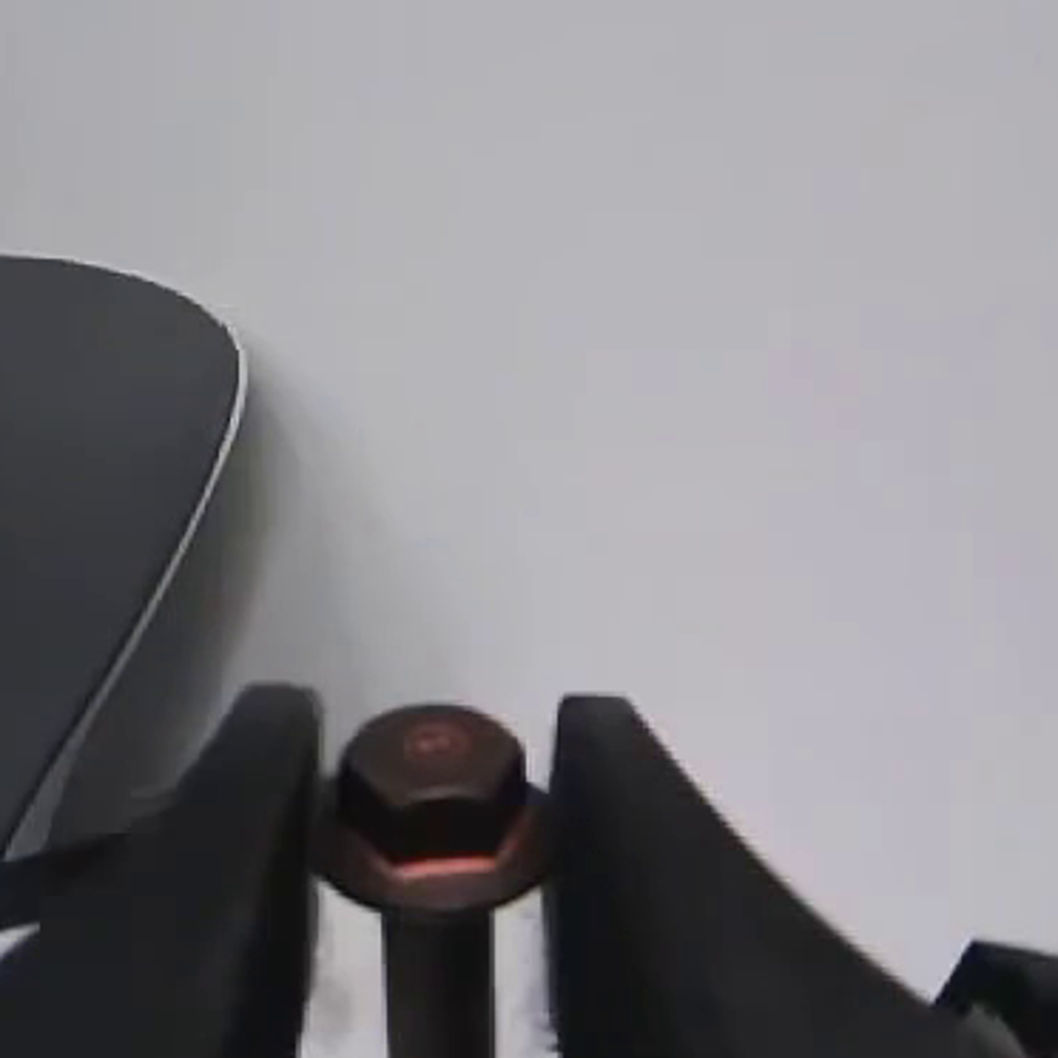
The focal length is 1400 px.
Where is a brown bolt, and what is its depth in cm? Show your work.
Pixel: (433, 786)
Edge pixels: (337, 784), (527, 784)
Span in pixels = 527 − 337 = 190 px
Physical span ≈ 1.5 cm
Depth = focal length × physical span / span in pixels = 1400 × 1.5 / 190 = 11.1 cm
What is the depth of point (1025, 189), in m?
0.665
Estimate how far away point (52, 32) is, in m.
1.116
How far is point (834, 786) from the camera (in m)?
0.720
